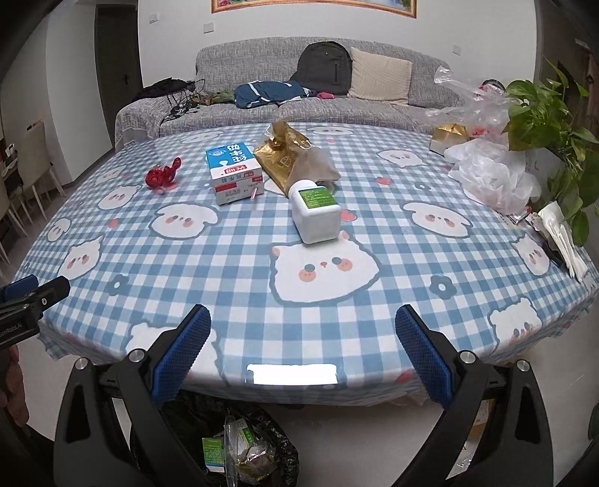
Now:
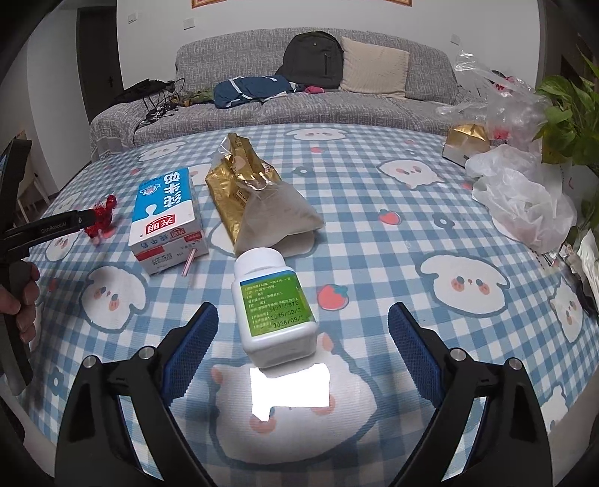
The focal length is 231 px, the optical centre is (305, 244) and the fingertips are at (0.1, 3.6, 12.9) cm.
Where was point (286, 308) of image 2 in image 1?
[325, 199]
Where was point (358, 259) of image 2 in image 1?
[362, 199]
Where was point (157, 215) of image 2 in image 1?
[230, 165]
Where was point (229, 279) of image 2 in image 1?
[280, 205]
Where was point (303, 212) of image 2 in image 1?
[329, 169]
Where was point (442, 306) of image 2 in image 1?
[418, 226]
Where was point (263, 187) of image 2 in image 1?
[309, 147]
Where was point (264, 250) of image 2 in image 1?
[309, 180]
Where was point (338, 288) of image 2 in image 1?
[350, 211]
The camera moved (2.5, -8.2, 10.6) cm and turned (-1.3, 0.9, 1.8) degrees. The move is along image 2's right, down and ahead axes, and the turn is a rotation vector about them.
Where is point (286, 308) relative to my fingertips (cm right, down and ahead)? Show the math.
Same point in image 1: (325, 199)
Lens distortion: small
Without the rotation = (325, 199) rotated by (1.3, -0.9, -1.8) degrees = (320, 193)
Disparity in y = 193 − 308 = -115 px
Pixels from centre = 193 − 244 = -51 px
Depth = (focal length × move down − pixels from centre × move ahead) / disparity = (231 × (-8.2) − (-51) × 10.6) / (-115) = (-1894.2 − (-540.6)) / (-115) = -1353.6 / (-115) = 11.8 cm
Right of the camera = (x − centre x) × depth / focal length = (286 − 305) × 11.8 / 231 = -1.0 cm
Down from the camera = (y − centre y) × depth / focal length = (308 − 244) × 11.8 / 231 = 3.3 cm
Offset = (right, down, depth) − fingertips = (-1.0, 3.3, 11.8) − (0.1, 3.6, 12.9) = (-1.1, -0.3, -1.1) cm
Between the fingers? yes
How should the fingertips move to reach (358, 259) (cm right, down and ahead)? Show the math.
Same point in image 1: (362, 199)
Lens distortion: small
Without the rotation = (362, 199) rotated by (1.3, -0.9, -1.8) degrees = (357, 192)
Disparity in y = 192 − 259 = -67 px
Pixels from centre = 192 − 244 = -52 px
Depth = (focal length × move down − pixels from centre × move ahead) / disparity = (231 × (-8.2) − (-52) × 10.6) / (-67) = (-1894.2 − (-551.2)) / (-67) = -1343 / (-67) = 20.0 cm
Right of the camera ≈ 4.7 cm
Down from the camera ≈ 1.4 cm
Offset = (right, down, depth) − fingertips = (4.7, 1.4, 20.0) − (0.1, 3.6, 12.9) = (4.6, -2.2, 7.1) cm
Between the fingers? no
